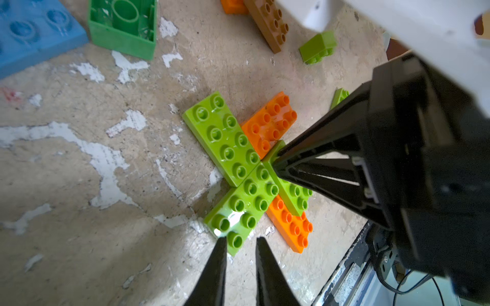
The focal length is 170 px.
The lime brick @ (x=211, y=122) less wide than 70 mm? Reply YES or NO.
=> YES.
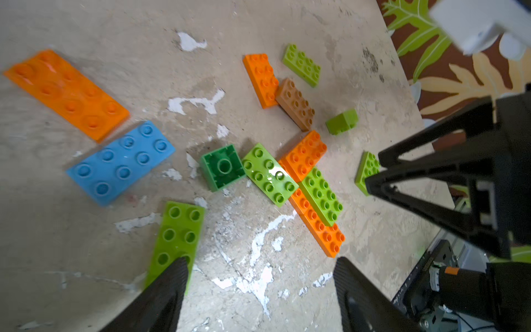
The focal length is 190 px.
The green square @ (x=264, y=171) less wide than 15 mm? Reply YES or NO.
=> NO.
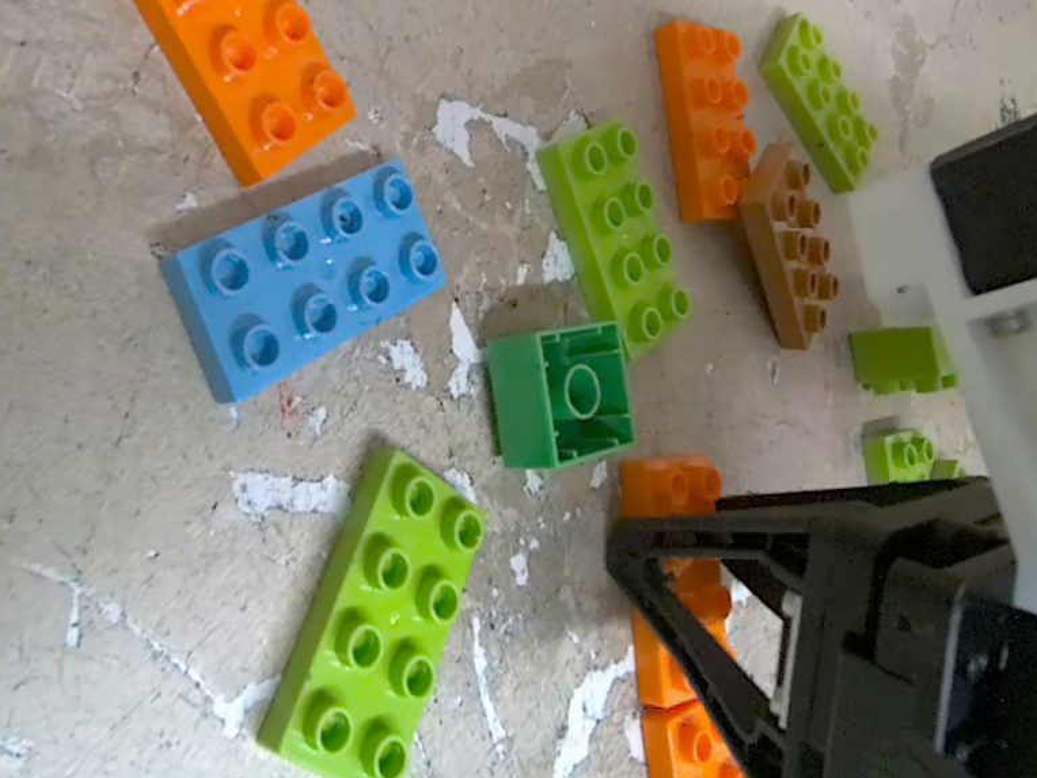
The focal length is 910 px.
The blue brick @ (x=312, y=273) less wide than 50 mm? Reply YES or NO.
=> YES.
